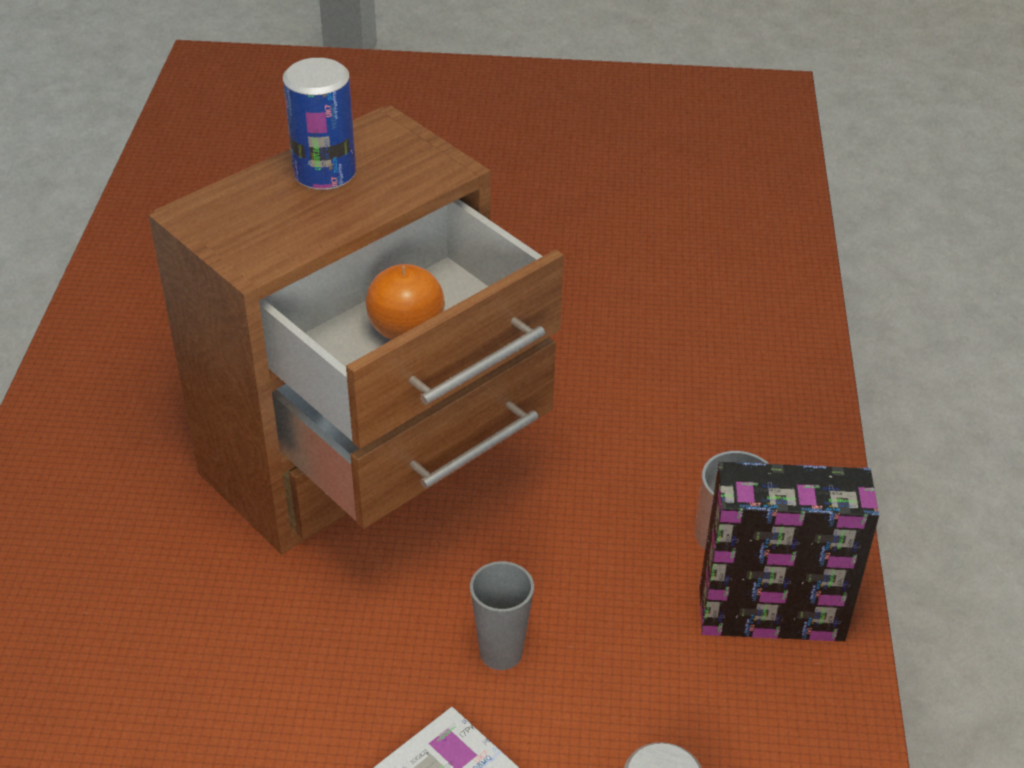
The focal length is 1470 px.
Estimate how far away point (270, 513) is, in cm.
163.0
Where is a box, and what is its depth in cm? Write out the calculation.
Location: (786, 550)
Edge pixels: (705, 547), (868, 555)
Size in pixels = √((868 − 705)² + (555 − 547)²) = 163 px
Real size ≈ 16.5 cm
Distance = focal length × real size / size in pixels = 1470 × 16.5 / 163 = 148.8 cm
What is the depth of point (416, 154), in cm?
158.4
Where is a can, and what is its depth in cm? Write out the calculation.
Location: (320, 123)
Edge pixels: (314, 58), (324, 189)
Size in pixels = √((324 − 314)² + (189 − 58)²) = 131 px
Real size ≈ 13.4 cm
Distance = focal length × real size / size in pixels = 1470 × 13.4 / 131 = 150.4 cm
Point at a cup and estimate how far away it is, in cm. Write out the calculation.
Location: (501, 625)
Edge pixels: (502, 562), (502, 669)
Size in pixels = 669 − 562 = 107 px
Real size ≈ 11.7 cm
Distance = focal length × real size / size in pixels = 1470 × 11.7 / 107 = 160.7 cm
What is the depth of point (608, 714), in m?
1.51
